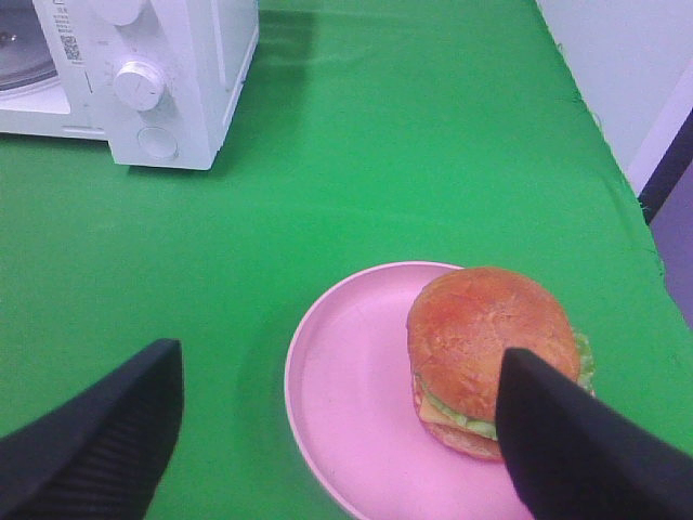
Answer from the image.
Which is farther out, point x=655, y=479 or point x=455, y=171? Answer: point x=455, y=171
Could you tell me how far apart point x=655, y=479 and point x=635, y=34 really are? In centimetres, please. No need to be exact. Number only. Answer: 65
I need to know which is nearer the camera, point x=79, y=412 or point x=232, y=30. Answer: point x=79, y=412
